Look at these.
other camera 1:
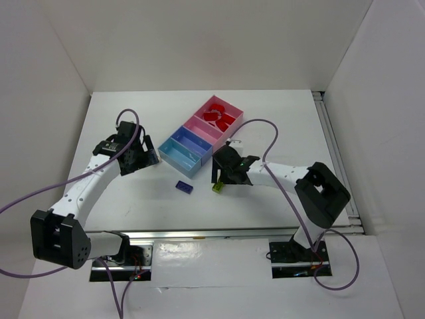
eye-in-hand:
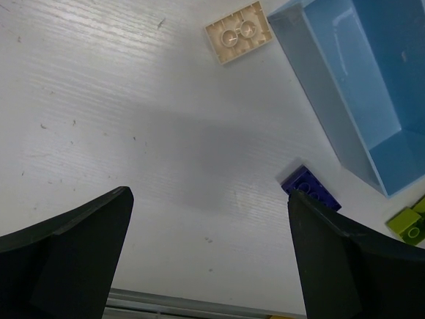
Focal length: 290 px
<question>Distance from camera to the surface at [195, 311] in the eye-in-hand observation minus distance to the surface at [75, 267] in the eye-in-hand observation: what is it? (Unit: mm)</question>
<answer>244 mm more distance.</answer>
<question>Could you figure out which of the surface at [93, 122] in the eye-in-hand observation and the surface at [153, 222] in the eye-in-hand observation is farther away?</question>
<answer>My answer is the surface at [153, 222] in the eye-in-hand observation.</answer>
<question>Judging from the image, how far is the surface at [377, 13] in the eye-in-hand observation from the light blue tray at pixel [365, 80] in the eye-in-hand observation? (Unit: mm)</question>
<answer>Roughly 60 mm.</answer>
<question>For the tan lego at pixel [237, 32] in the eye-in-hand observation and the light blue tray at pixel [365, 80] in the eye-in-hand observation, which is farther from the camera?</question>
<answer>That's the light blue tray.</answer>
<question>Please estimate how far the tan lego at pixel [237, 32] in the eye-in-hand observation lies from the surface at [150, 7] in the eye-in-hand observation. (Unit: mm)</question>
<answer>Best guess: 71 mm.</answer>
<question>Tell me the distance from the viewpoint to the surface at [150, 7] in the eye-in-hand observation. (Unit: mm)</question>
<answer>The camera is 225 mm from the surface at [150, 7] in the eye-in-hand observation.</answer>
